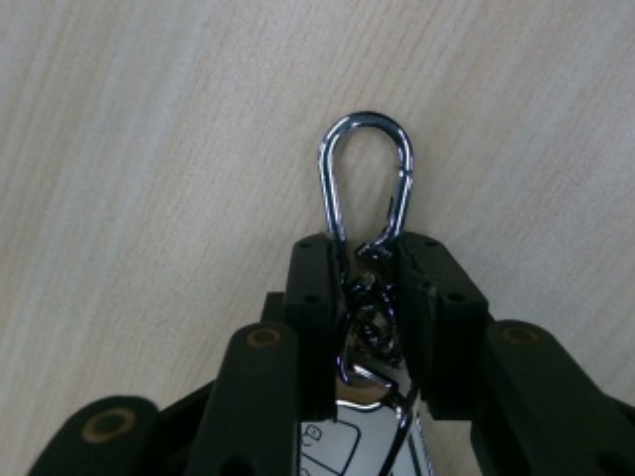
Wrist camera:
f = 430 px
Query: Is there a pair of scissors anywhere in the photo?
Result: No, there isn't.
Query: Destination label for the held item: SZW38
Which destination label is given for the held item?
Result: The destination label given for the held item is SZW38.
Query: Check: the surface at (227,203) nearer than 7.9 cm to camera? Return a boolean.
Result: false
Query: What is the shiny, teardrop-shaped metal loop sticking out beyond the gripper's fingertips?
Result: It is a metal snap hook, like a small carabiner clip.
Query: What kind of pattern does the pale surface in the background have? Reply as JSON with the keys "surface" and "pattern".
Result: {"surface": "pale background surface", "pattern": "wood grain"}
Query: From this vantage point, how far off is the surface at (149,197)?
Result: approximately 11.1 cm
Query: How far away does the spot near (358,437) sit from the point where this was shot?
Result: approximately 9.5 cm
